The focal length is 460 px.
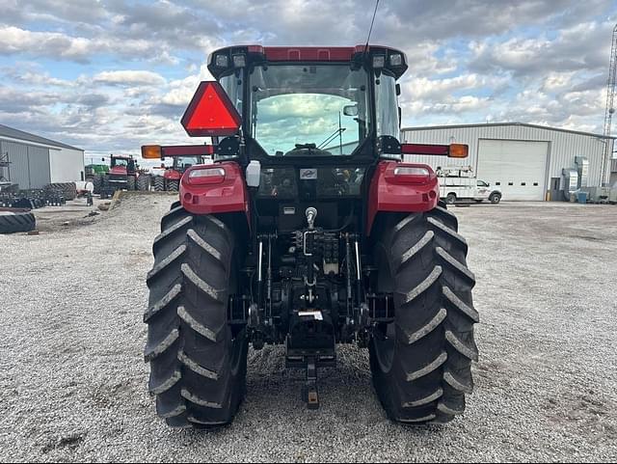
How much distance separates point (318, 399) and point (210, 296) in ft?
3.32

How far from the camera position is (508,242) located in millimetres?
13016

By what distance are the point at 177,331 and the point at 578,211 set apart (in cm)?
2733

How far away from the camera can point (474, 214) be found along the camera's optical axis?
72.8 ft

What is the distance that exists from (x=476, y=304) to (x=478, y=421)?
348 centimetres

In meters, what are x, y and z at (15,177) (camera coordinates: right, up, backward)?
(-21.88, 4.04, -34.50)

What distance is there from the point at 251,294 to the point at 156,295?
716 mm

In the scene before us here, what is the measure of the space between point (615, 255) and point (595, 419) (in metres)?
9.44

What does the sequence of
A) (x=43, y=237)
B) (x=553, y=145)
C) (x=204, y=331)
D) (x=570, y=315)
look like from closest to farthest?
1. (x=204, y=331)
2. (x=570, y=315)
3. (x=43, y=237)
4. (x=553, y=145)

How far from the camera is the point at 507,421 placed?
10.4ft

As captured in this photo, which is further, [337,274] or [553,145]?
[553,145]

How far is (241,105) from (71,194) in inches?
1156

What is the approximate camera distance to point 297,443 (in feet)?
9.29

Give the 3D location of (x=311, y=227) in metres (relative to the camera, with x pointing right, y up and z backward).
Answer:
(0.02, 0.03, -3.26)

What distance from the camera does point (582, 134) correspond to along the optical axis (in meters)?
37.8

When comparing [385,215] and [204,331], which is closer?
[204,331]

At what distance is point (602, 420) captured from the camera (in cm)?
319

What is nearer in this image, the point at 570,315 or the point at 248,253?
the point at 248,253

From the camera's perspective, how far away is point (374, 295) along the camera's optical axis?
3100 millimetres

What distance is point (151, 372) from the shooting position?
108 inches

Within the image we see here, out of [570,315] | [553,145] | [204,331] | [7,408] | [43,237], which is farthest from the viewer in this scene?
[553,145]

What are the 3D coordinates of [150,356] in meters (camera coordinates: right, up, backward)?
(-0.90, -0.71, -2.65)

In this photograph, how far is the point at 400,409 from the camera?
2.88m
